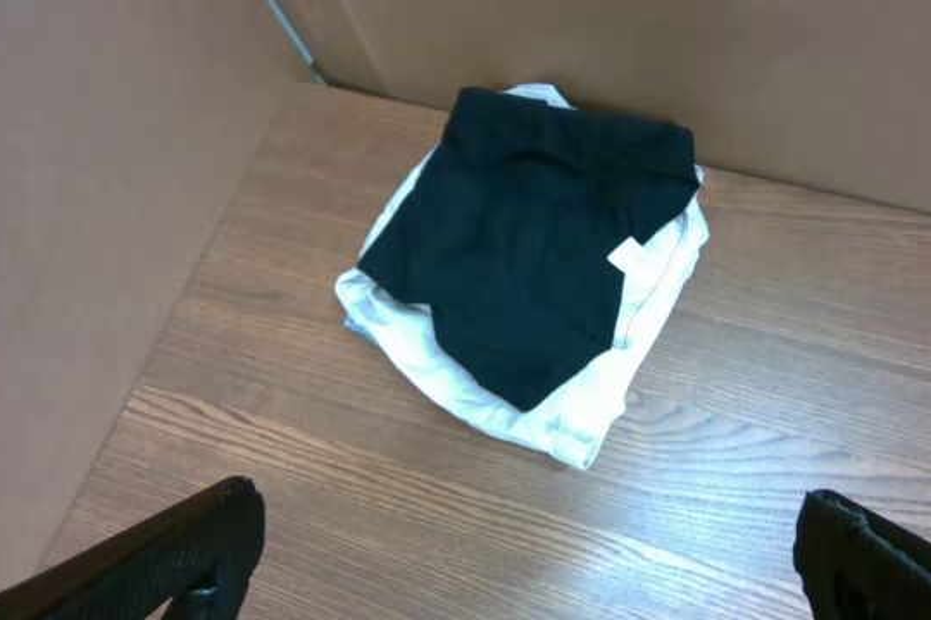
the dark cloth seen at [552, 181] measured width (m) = 0.198
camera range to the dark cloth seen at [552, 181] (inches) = 18.9
